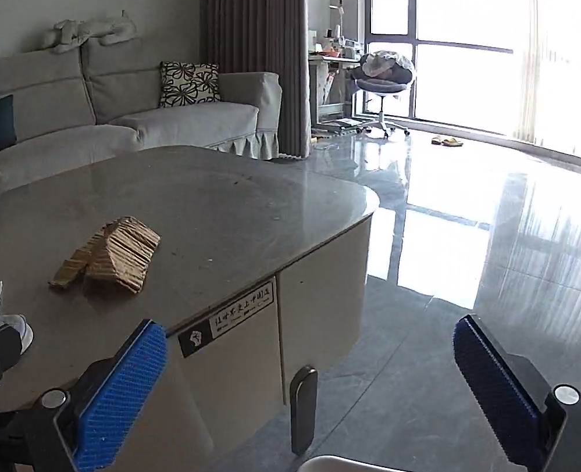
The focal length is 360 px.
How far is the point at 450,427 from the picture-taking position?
0.566 metres

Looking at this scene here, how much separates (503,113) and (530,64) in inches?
23.24

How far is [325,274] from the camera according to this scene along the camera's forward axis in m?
0.431

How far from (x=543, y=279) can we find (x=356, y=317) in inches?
33.99

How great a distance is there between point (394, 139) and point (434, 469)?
9.493ft

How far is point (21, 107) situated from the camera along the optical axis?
137.1 centimetres

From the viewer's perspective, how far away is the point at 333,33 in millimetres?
3331

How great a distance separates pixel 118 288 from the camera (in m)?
0.312

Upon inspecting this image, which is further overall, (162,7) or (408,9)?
(408,9)

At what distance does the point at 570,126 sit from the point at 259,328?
137.23 inches

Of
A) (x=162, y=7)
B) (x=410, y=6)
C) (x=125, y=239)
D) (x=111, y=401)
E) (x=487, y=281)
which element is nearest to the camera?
(x=111, y=401)

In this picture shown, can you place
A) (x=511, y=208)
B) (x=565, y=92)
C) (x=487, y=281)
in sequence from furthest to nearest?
(x=565, y=92)
(x=511, y=208)
(x=487, y=281)

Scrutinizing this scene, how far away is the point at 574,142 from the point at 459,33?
5.121 feet

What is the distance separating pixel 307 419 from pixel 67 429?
0.514m

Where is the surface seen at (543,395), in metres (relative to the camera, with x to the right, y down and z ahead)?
(0.060, 0.039, 0.064)

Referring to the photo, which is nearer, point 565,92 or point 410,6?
point 565,92

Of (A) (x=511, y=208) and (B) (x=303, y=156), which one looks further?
(B) (x=303, y=156)

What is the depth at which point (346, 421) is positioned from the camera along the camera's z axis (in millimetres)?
611

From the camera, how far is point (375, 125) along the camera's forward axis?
129.35 inches

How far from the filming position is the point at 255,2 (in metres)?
2.005

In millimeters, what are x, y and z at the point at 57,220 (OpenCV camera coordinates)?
(-357, -21, 464)

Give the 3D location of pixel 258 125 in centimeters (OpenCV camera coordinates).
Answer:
(-18.6, -62.6, 196.0)

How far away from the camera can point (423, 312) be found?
2.964ft
